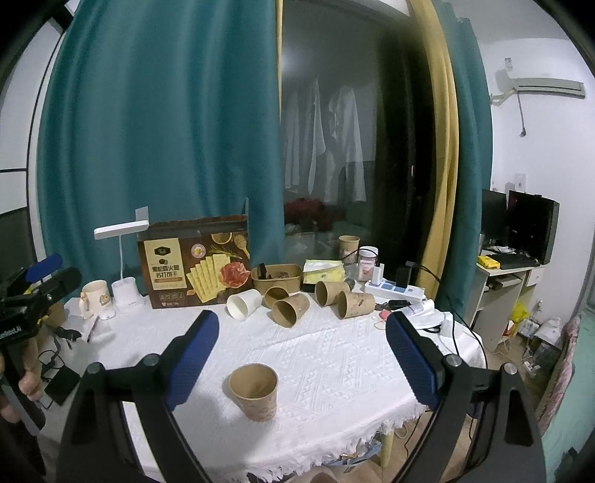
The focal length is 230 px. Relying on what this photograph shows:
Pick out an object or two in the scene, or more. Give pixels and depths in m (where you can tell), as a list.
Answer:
- paper bowl [277, 277]: 0.730 m
- power strip [394, 292]: 0.612 m
- tablecloth [335, 357]: 0.431 m
- desk lamp [127, 295]: 0.540 m
- mug [95, 297]
- monitor [528, 230]

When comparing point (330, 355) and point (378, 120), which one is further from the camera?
point (378, 120)

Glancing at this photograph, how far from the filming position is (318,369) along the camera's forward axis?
0.40 meters

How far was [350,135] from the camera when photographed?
1.06m

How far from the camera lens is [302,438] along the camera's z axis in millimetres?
239

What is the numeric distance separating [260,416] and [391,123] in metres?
1.42

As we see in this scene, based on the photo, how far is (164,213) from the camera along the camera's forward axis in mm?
573

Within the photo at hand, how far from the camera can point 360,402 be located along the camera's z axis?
31.2 centimetres

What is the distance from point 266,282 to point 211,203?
0.955 feet

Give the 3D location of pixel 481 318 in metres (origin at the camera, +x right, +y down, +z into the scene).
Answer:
(1.078, 0.413, 0.968)

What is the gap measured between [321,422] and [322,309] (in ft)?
1.13

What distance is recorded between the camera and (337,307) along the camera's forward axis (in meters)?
0.61

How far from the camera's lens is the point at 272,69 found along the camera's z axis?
49.5cm

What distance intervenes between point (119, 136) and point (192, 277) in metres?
0.47

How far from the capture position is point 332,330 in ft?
1.69

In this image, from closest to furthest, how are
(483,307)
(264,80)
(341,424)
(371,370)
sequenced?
(341,424) → (371,370) → (264,80) → (483,307)

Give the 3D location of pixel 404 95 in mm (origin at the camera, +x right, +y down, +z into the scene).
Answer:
(622, -913, 1009)

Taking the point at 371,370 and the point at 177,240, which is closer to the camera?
the point at 371,370
